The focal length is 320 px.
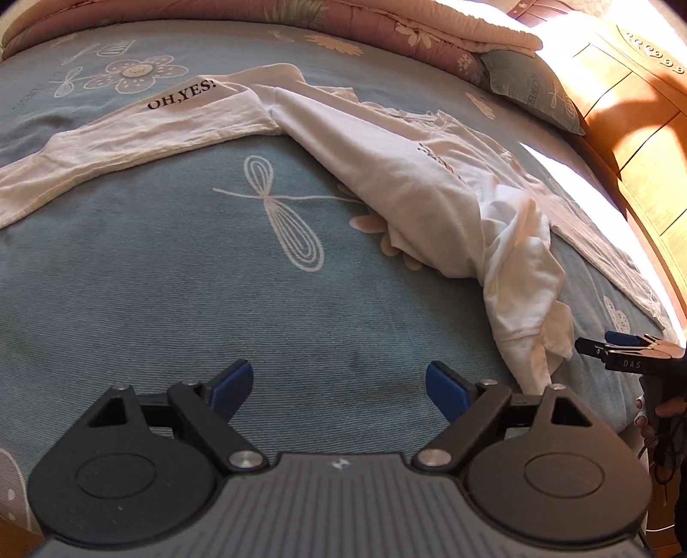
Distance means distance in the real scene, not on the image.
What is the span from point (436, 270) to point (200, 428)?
0.806 ft

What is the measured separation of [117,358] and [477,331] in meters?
0.270

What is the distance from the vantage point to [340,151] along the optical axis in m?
0.285

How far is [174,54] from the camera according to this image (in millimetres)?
393

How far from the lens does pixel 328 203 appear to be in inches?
10.98

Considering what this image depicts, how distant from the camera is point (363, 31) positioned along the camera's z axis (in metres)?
0.674

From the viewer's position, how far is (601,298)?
14.54 inches

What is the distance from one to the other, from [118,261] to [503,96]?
1074 mm

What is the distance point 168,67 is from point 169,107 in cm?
17.0

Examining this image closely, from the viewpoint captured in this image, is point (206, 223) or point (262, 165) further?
point (262, 165)

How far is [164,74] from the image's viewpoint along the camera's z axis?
34.5 centimetres

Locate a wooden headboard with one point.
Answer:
[635, 128]

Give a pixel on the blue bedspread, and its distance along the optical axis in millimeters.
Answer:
(171, 279), 197 millimeters

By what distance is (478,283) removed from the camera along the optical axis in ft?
0.933

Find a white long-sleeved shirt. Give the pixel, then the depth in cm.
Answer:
[386,171], 26.3 cm

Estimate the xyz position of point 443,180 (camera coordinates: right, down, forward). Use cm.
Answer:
(8.9, -9.5, 25.6)

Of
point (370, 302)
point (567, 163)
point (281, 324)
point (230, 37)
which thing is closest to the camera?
point (281, 324)

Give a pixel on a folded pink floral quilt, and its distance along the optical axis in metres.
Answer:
(300, 16), 0.623 metres

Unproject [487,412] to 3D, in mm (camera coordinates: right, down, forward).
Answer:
(38, 32, 73)

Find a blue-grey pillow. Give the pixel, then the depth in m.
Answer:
(528, 89), 0.714 m

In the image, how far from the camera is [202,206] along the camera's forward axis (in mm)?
236

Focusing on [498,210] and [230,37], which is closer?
[498,210]
